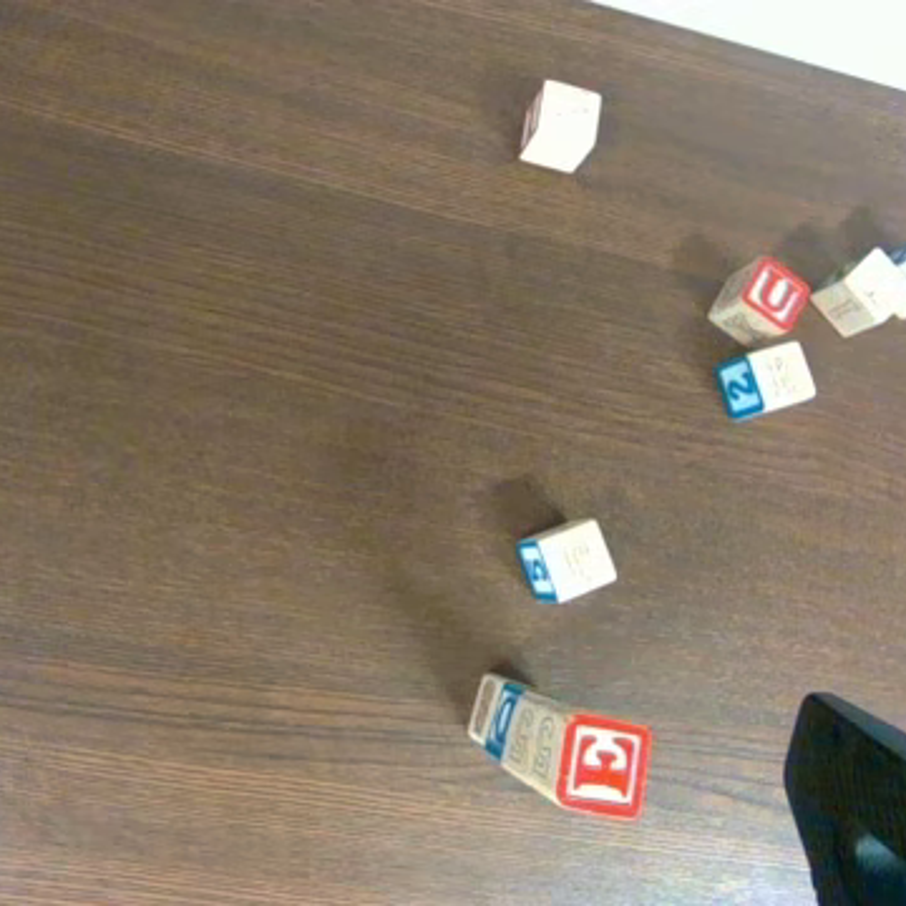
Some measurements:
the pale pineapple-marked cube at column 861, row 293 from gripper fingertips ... 42.7 centimetres
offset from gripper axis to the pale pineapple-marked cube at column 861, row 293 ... right 24.5 centimetres, down 3.9 centimetres
